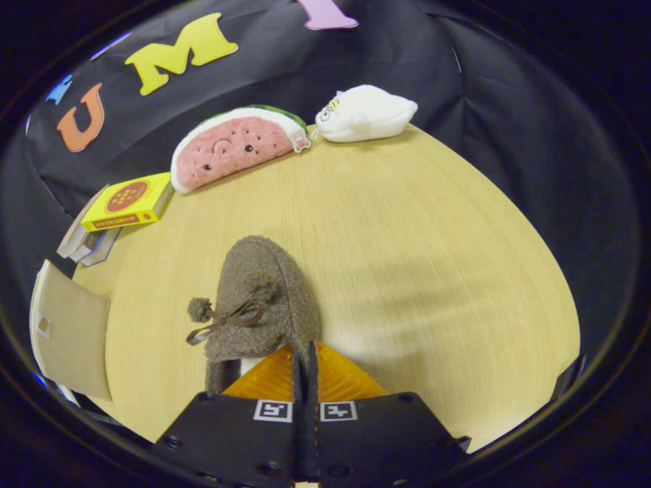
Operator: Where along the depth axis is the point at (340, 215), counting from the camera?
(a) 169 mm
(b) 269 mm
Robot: b
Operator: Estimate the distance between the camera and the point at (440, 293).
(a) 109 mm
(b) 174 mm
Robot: b
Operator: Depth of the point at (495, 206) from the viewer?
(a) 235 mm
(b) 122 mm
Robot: a
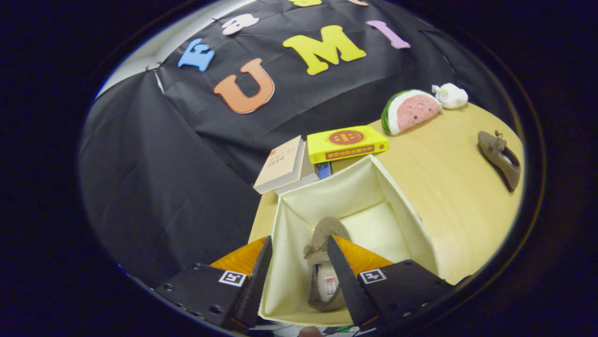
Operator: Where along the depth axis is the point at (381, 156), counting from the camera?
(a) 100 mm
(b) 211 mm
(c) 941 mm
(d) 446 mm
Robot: d
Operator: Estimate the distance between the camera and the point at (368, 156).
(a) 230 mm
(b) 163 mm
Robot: a
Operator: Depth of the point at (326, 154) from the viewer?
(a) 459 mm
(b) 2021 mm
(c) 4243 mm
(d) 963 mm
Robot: a
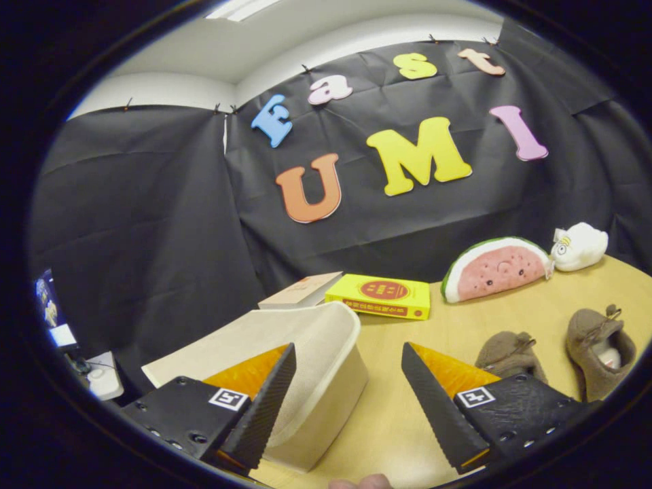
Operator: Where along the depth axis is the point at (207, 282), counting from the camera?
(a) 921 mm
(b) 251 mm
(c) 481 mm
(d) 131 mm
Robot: a
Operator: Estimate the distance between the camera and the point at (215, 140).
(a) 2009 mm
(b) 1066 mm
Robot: b
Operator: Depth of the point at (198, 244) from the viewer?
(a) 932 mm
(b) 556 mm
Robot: a
